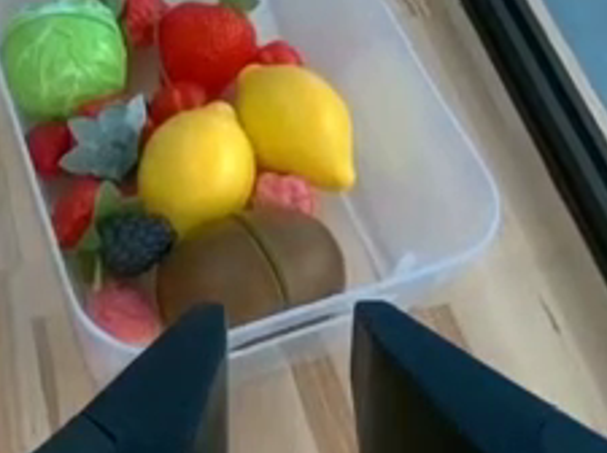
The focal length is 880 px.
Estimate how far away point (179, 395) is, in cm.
7.8
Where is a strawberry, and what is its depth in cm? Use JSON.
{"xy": [203, 44], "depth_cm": 35.3}
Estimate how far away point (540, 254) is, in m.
0.362
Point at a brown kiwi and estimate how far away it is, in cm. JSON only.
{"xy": [254, 270], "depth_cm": 29.3}
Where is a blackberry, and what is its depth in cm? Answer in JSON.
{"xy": [136, 244], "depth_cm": 30.9}
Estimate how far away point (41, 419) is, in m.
0.302
